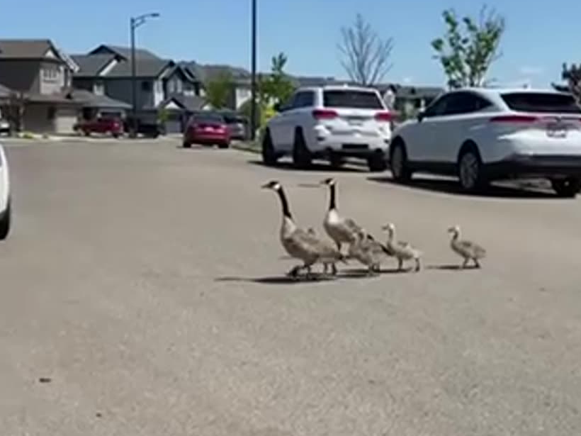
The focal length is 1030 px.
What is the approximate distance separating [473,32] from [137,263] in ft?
75.1

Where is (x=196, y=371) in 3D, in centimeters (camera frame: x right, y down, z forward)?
(-49, 79, 533)

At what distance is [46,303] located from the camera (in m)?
7.00

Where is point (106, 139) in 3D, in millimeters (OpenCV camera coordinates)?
(-11743, -5023, 65768)

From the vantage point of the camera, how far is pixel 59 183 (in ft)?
59.6

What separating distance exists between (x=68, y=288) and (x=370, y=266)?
7.62ft

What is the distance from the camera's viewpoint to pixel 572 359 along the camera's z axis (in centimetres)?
553

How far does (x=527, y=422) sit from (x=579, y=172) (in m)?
11.5

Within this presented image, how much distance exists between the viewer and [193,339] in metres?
5.99

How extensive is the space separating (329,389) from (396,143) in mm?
14000

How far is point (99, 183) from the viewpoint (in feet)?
59.4

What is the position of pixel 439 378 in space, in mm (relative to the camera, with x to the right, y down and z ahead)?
(748, 802, 5170)

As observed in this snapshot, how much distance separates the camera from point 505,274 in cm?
826

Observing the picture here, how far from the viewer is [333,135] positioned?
21210mm

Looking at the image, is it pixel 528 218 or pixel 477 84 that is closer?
pixel 528 218

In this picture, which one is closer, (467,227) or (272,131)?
(467,227)

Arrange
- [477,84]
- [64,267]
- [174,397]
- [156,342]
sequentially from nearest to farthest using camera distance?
[174,397] < [156,342] < [64,267] < [477,84]

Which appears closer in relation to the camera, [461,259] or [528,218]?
[461,259]

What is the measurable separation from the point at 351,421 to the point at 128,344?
5.97ft

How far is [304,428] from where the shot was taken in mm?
4412

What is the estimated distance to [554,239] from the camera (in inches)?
415

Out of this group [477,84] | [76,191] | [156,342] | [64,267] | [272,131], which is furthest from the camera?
[477,84]

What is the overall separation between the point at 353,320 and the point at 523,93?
32.8ft
